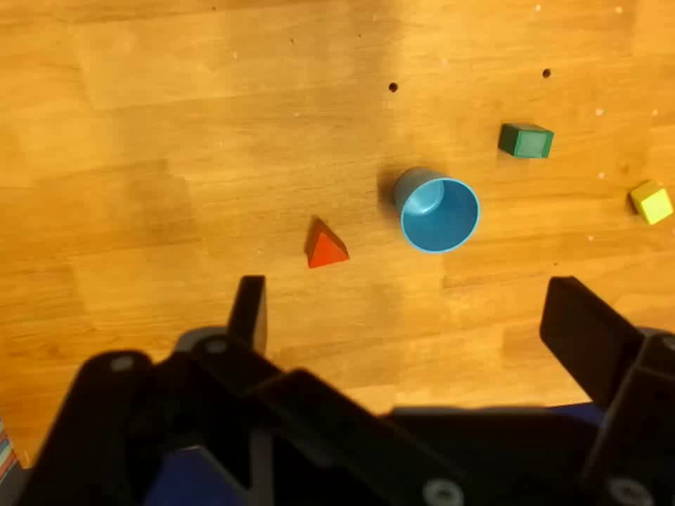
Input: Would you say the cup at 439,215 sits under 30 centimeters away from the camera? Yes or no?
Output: No.
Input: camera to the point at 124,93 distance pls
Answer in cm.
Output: ~51.5 centimeters.
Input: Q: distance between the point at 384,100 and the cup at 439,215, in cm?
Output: ~14.0 centimeters.
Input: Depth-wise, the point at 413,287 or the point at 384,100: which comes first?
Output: The point at 384,100.
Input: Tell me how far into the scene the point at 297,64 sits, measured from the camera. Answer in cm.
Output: ~52.0 centimeters.
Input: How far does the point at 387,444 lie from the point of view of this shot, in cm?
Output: ~7.6 centimeters.
